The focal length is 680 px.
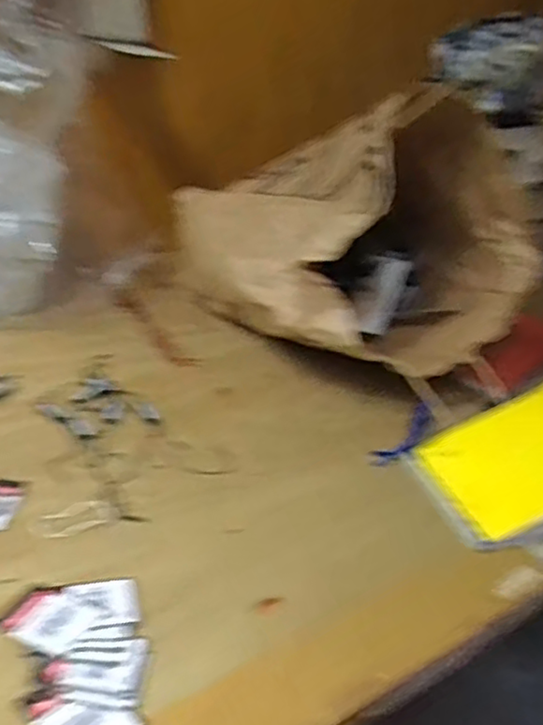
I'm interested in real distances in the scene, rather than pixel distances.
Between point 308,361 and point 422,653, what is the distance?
30.8 cm

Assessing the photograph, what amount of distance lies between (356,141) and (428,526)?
1.080 feet

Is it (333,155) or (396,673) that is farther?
(333,155)

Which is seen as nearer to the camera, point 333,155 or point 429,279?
point 333,155

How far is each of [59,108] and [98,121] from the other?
0.417 ft

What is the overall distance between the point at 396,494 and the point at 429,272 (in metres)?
0.361

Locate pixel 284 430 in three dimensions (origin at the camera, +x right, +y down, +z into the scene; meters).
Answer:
(0.010, 0.056, 0.556)

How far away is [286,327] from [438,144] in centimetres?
22.5

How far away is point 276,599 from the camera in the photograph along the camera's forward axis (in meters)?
0.400

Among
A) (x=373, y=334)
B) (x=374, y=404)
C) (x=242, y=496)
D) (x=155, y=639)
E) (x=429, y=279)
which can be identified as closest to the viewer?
(x=155, y=639)

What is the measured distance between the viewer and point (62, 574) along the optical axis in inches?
15.67

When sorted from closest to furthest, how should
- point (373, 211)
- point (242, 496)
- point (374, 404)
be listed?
point (242, 496)
point (373, 211)
point (374, 404)

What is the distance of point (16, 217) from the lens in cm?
57.8

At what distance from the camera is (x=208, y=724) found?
327 mm

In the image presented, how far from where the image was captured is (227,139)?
1.119 metres

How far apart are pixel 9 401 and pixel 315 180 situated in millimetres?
340

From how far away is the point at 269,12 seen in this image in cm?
99.1

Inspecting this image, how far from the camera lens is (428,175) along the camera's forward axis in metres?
0.660

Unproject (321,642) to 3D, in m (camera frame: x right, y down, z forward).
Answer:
(0.028, 0.158, 0.381)

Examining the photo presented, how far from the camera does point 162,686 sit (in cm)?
34.2

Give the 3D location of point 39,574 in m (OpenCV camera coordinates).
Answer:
(-0.137, 0.125, 0.395)

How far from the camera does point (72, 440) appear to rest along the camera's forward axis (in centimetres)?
51.1
